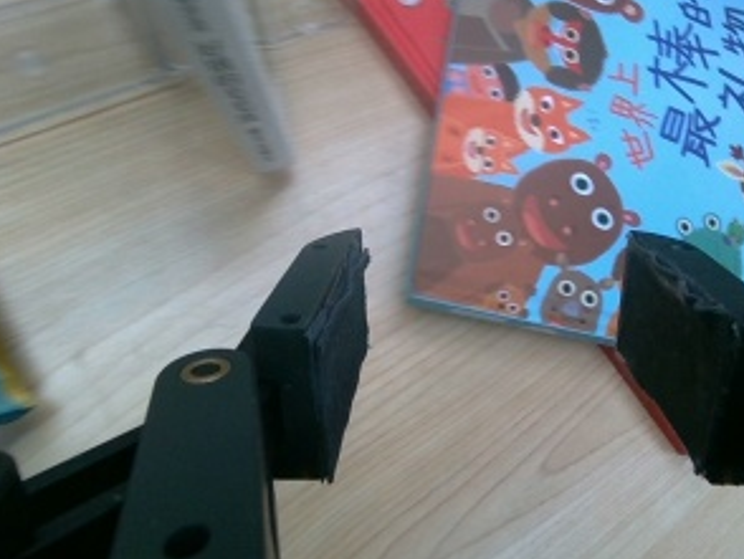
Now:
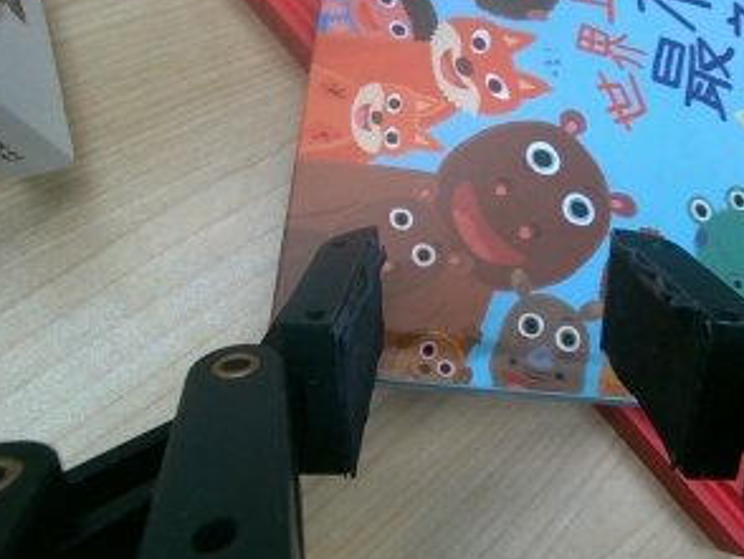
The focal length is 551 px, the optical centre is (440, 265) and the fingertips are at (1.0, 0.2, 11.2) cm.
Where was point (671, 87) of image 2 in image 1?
[673, 142]
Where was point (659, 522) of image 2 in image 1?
[639, 430]
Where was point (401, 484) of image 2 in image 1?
[473, 384]
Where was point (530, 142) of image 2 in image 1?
[574, 173]
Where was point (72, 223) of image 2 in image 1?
[284, 202]
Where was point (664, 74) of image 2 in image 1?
[668, 133]
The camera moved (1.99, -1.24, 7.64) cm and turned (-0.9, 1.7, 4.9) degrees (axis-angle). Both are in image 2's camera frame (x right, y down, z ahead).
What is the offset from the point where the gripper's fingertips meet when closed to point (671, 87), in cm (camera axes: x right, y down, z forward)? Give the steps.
Same point in image 1: (673, 142)
Lens distortion: small
With the camera's turn undone = (673, 142) rotated by (0.9, -1.7, -4.9) degrees = (643, 116)
Shift in y = 116 - 87 = 29 px
Pixels from centre = 116 - 265 = -149 px
Depth = (focal length * move down - pixels from centre * move ahead) / shift = (551 * (-1.24) - (-149) * 7.64) / 29 = (-683.24 - (-1138.36)) / 29 = 455.12 / 29 = 15.7 cm
Right of the camera = (x - centre x) * depth / focal length = (671 - 440) * 15.7 / 551 = 6.6 cm
Down from the camera = (y - centre y) * depth / focal length = (87 - 265) * 15.7 / 551 = -5.1 cm
From the fingertips = (right, down, depth) - fingertips = (6.6, -5.1, 15.7) - (1.0, 0.2, 11.2) = (5.6, -5.3, 4.5) cm
Would closing now pinch that exact spot? no
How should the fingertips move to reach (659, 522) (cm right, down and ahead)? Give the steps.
Same point in image 1: (639, 430)
Lens distortion: small
With the camera's turn undone = (639, 430) rotated by (0.9, -1.7, -4.9) degrees = (633, 402)
Shift in y = 402 - 522 = -120 px
Pixels from centre = 402 - 265 = 137 px
Depth = (focal length * move down - pixels from centre * move ahead) / shift = (551 * (-1.24) - 137 * 7.64) / (-120) = (-683.24 - 1046.68) / (-120) = -1729.92 / (-120) = 14.4 cm
Right of the camera = (x - centre x) * depth / focal length = (659 - 440) * 14.4 / 551 = 5.7 cm
Down from the camera = (y - centre y) * depth / focal length = (522 - 265) * 14.4 / 551 = 6.7 cm
From the fingertips = (right, down, depth) - fingertips = (5.7, 6.7, 14.4) - (1.0, 0.2, 11.2) = (4.7, 6.5, 3.2) cm
Would closing now pinch that exact spot? no
